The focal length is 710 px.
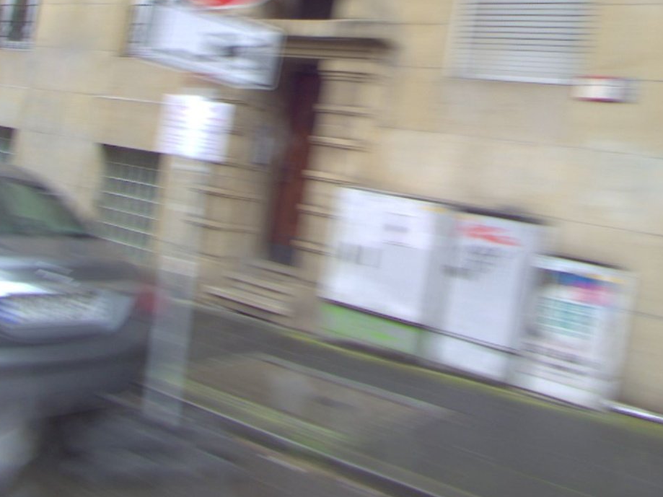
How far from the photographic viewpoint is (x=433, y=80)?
677 cm

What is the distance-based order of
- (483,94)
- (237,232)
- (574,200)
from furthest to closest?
(237,232) > (483,94) > (574,200)

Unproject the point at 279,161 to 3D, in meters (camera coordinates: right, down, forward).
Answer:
(-0.62, -1.02, 8.68)

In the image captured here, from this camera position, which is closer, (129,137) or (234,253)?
(234,253)

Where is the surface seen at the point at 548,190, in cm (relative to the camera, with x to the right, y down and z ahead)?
(189, -49, 601)

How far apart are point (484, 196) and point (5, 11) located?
9.24 metres

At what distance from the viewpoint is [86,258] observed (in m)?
3.88

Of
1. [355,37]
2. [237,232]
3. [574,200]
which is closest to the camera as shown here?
[574,200]

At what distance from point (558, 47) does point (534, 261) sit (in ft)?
6.54

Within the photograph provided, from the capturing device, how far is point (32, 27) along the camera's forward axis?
1151 centimetres

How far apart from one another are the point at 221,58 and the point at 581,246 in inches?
138

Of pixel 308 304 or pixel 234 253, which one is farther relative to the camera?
pixel 234 253

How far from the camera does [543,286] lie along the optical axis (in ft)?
18.6

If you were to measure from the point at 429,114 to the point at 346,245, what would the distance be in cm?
146

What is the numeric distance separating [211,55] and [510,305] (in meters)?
3.27

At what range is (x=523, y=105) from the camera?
6.17 meters

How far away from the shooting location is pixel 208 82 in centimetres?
379

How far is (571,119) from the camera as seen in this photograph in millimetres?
5906

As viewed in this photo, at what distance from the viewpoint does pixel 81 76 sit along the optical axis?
10179 millimetres

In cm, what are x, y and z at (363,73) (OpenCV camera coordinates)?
(33, -169, 707)

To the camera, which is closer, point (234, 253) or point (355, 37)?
point (355, 37)

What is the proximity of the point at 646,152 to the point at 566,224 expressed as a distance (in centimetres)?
88

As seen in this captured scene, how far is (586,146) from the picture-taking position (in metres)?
5.83
